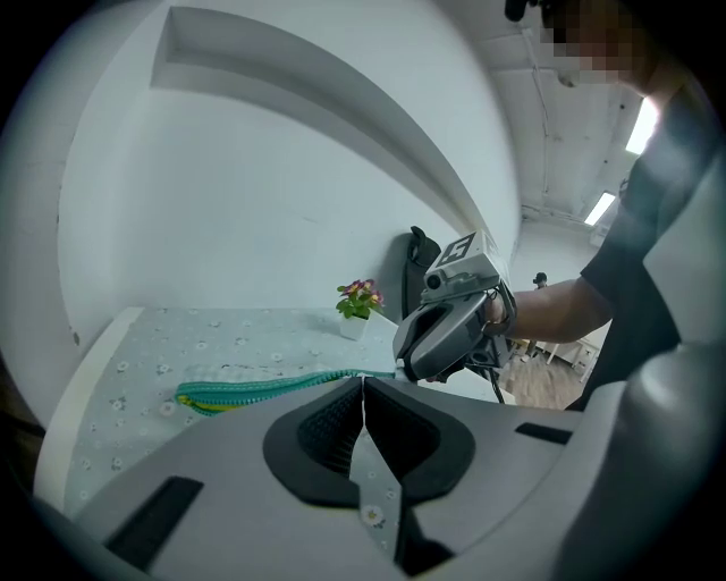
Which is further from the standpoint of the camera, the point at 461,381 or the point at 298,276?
the point at 298,276

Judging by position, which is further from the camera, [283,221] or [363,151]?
[363,151]

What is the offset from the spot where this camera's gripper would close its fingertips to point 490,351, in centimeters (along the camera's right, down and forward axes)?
(13.6, 1.4, 5.1)

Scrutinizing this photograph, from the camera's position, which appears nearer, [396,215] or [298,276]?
[298,276]

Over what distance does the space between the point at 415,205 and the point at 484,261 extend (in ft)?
2.538

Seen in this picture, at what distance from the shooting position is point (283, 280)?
1.703 feet

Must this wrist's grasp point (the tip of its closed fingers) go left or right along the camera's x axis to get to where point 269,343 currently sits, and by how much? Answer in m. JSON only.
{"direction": "left", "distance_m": 0.203}

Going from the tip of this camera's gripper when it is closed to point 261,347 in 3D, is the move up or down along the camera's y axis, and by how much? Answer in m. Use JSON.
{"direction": "down", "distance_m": 0.060}

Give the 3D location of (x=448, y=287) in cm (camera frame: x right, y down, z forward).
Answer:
(10.0, -0.4, 18.6)

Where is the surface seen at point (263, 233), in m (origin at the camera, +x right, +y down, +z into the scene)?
(-0.280, -0.165, 0.435)

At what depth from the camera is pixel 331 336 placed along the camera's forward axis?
428 mm

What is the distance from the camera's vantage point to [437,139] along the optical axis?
518 millimetres

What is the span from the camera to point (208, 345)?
25.1cm

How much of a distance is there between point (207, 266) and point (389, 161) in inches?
29.54

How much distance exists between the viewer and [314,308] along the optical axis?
22.52 inches

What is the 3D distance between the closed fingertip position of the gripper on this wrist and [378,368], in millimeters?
262

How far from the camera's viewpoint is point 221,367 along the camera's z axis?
0.222 m

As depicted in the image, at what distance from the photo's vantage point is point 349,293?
420 millimetres

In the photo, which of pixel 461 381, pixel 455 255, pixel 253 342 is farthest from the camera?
pixel 461 381

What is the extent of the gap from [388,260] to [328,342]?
523mm

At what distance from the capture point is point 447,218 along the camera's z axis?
1.028 m

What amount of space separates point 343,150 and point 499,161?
5.214 ft

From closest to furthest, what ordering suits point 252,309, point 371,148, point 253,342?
point 253,342 → point 252,309 → point 371,148

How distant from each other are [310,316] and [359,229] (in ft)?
1.213

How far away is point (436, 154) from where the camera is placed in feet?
1.925

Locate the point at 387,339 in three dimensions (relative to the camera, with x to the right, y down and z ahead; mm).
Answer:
(73, 142, 484)

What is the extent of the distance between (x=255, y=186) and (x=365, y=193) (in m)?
0.385
